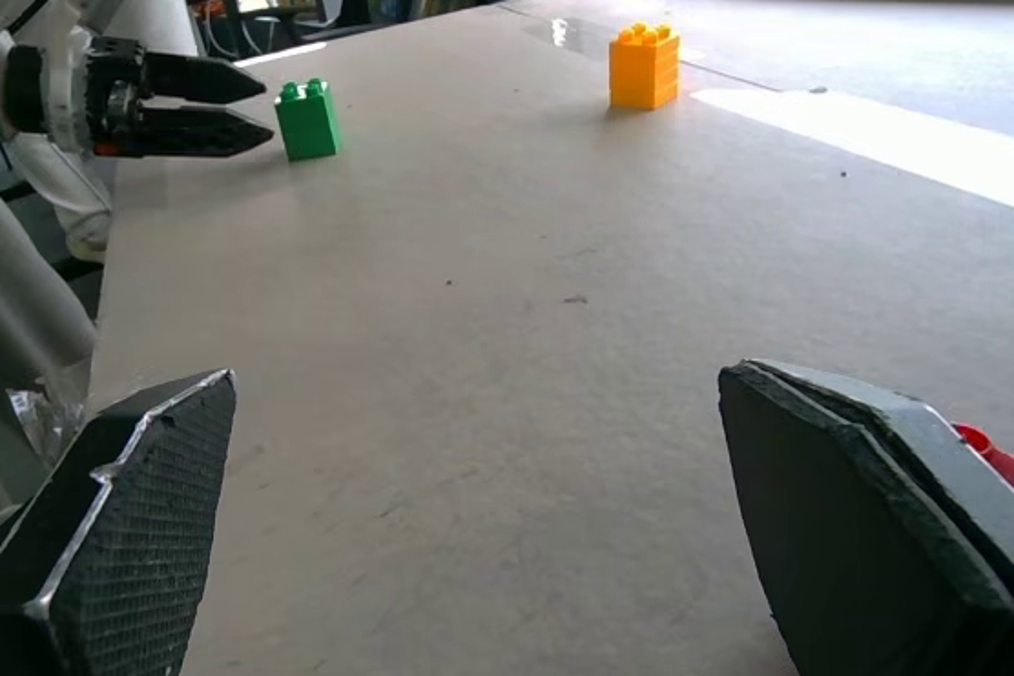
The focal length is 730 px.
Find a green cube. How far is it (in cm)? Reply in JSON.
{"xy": [307, 115], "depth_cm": 43.0}
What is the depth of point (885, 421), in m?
0.072
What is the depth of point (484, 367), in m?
0.235
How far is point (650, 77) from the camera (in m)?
0.405
